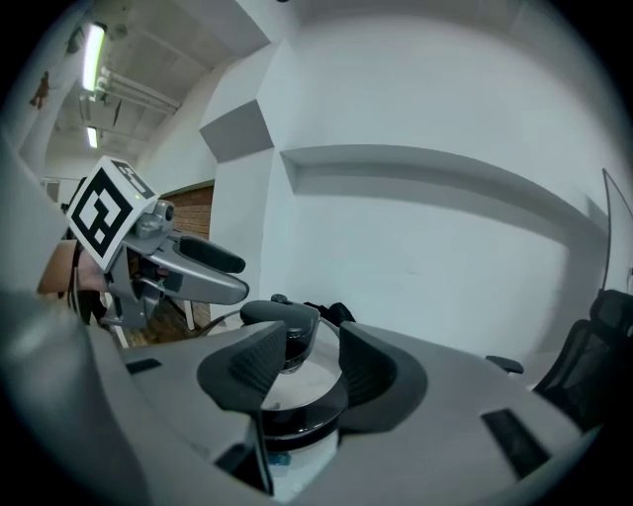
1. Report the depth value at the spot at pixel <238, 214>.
about 24 inches
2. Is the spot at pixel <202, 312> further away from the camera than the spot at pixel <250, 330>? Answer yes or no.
yes
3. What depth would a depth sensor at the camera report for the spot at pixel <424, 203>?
about 20 inches
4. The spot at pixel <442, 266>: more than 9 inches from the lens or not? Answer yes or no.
yes
